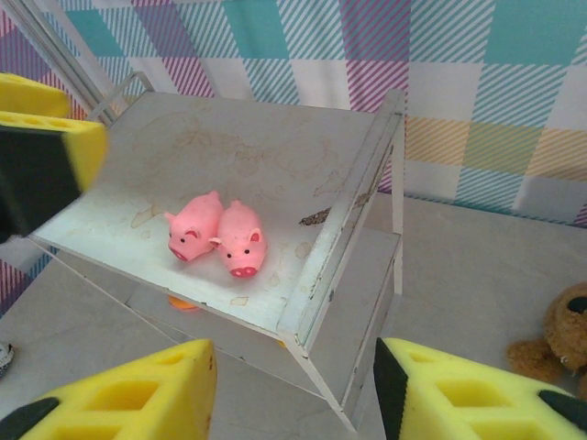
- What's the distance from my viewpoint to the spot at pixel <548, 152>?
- Maybe 0.490 m.
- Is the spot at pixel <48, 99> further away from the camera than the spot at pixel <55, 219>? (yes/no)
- No
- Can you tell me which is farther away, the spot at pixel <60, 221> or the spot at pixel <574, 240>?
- I'd go with the spot at pixel <574, 240>.
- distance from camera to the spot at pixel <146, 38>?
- Somewhere near 0.621 m.
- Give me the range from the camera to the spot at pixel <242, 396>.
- It's roughly 0.511 m from the lens.
